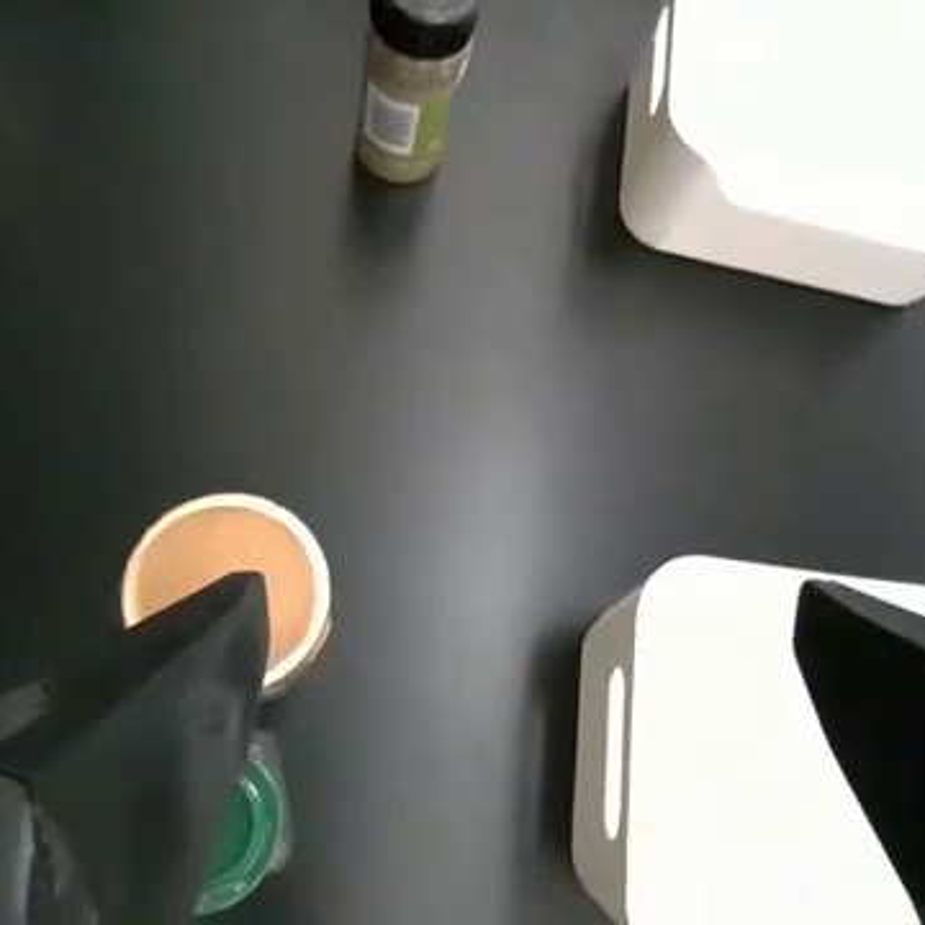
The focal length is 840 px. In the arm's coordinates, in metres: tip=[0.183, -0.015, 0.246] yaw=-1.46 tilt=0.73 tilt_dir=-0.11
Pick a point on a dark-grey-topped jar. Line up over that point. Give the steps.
Dark-grey-topped jar: at (417, 52)
Where the gripper would land: (372, 716)
Error right in the image ≈ -0.001 m
Error up in the image ≈ 0.253 m
Image right, in the arm's axes = (cos(yaw), sin(yaw)) = (cos(-1.46), sin(-1.46)) = (0.111, -0.994)
Image up, in the arm's axes = (-sin(yaw), cos(yaw)) = (0.994, 0.111)
Move = error right × image right + error up × image up = -0.001 × (0.111, -0.994) + 0.253 × (0.994, 0.111) = (0.251, 0.029) m
Goal = tip + move = (0.183, -0.015) + (0.251, 0.029) = (0.434, 0.014) m
Distance to move = √(0.251² + 0.029²) = 0.253 m
Lined up already (within 0.02 m)? 0.253 ≥ 0.02, so no
